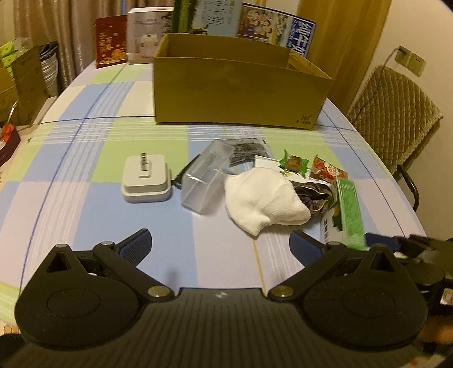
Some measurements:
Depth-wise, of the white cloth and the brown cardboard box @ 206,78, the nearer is the white cloth.
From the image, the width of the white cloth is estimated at 0.084 m.
